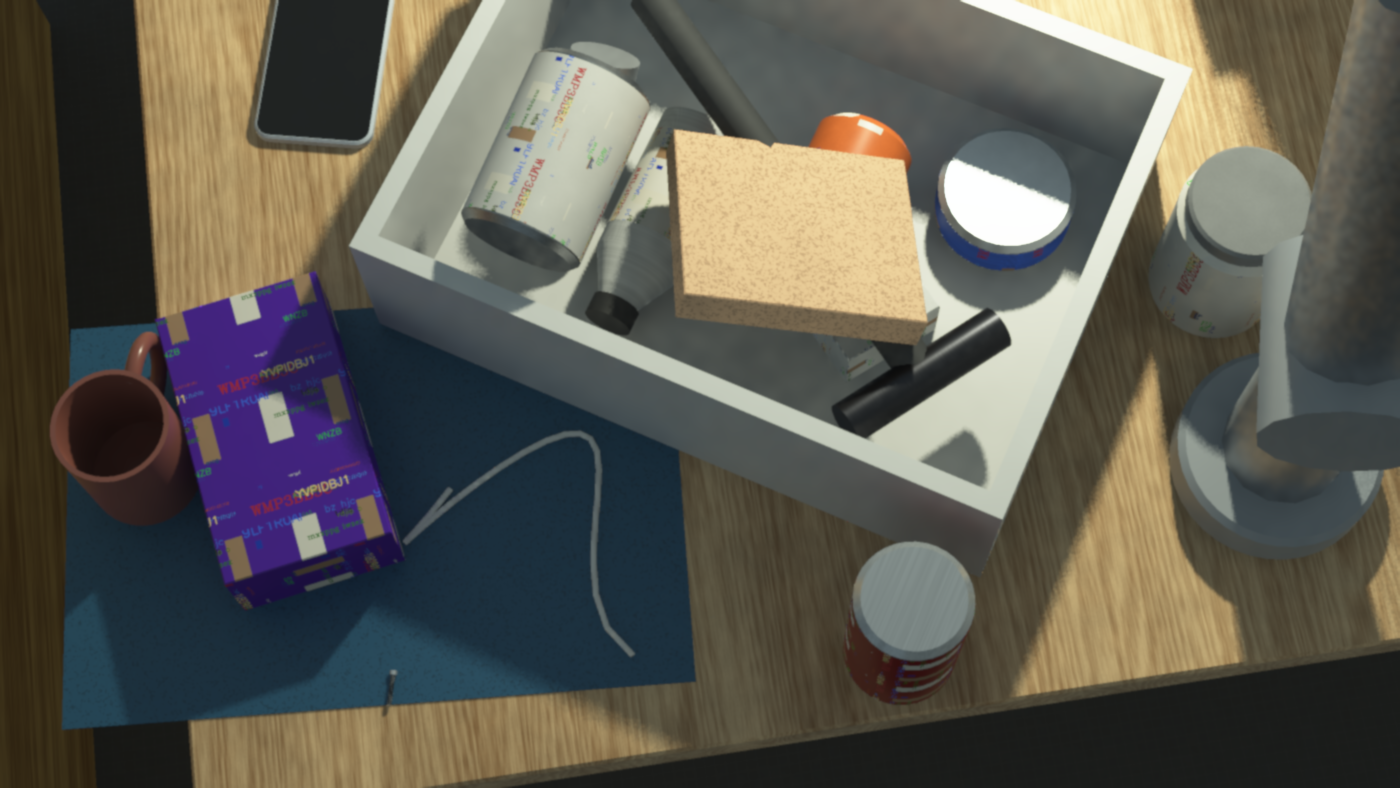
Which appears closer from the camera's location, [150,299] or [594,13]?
[594,13]

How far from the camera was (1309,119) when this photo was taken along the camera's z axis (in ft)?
4.754

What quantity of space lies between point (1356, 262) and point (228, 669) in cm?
69.1

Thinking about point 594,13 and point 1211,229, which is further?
point 594,13

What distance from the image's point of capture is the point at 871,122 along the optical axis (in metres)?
1.381

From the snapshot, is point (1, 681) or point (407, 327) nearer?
point (407, 327)

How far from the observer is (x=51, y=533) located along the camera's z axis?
1.935 m

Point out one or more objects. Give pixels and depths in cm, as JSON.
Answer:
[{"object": "box", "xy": [793, 239], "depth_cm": 130.5}]

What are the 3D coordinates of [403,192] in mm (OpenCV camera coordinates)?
(-171, -116, 1311)

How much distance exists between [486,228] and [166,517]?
0.272m

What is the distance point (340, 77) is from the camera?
1460mm

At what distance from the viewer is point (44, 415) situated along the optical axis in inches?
77.57

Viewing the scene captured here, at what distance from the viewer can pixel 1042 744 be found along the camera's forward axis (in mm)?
1960

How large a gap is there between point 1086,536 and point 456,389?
1.286 ft

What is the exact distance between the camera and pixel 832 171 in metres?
1.346

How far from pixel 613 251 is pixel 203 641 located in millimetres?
336

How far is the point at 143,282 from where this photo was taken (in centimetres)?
211.9

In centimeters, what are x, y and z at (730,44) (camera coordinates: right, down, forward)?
(2.0, -22.6, 146.9)
